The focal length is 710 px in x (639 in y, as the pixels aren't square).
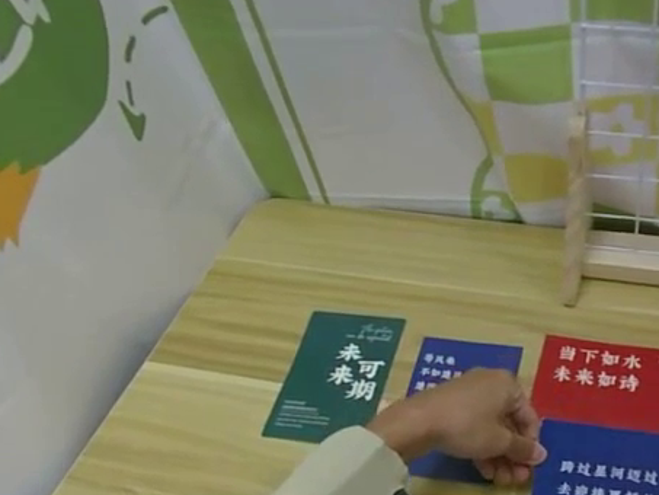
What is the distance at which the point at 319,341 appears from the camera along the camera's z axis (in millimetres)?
684

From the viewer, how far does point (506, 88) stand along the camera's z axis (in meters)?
0.584

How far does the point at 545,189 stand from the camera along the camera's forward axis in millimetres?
674

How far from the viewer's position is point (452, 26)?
22.06 inches

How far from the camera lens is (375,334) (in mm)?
672

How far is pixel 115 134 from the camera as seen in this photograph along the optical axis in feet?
2.225

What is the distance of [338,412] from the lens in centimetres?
62.0

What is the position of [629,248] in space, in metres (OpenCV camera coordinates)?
(0.276, 0.000, 0.626)

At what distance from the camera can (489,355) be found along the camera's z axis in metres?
0.621

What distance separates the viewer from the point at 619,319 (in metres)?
0.606

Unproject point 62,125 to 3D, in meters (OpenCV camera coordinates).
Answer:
(-0.200, -0.104, 0.627)
